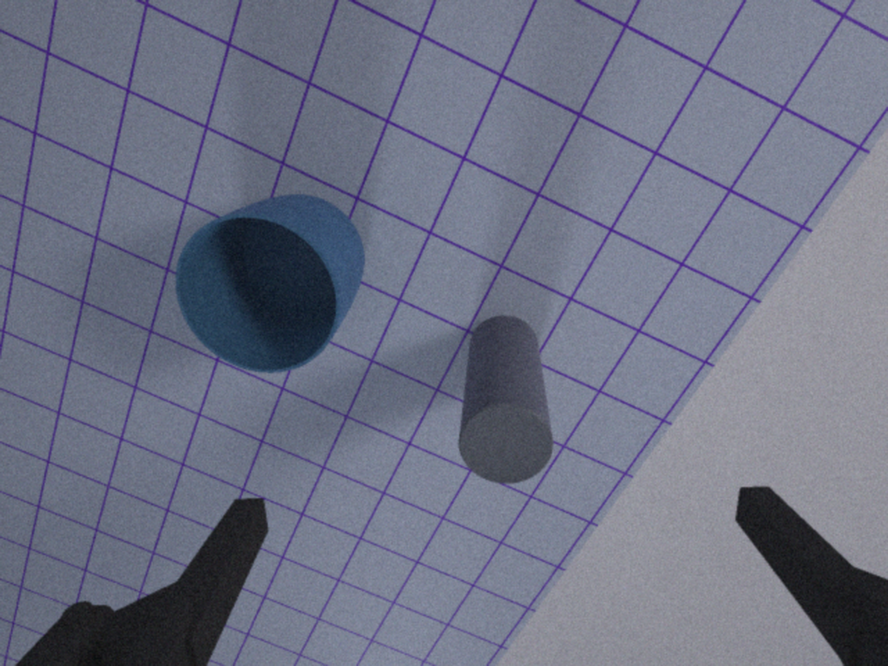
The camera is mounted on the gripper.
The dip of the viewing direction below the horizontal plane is 67°.
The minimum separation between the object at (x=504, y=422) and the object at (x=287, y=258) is 4.7cm.
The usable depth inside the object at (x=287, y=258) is 4.7cm.
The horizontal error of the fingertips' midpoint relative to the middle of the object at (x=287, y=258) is 8.3cm.
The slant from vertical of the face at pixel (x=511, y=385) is 0°.
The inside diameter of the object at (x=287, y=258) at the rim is 5.1cm.
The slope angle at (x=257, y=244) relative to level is 0°.
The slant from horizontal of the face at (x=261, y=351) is 89°.
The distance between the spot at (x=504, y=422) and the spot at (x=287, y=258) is 11.3cm.
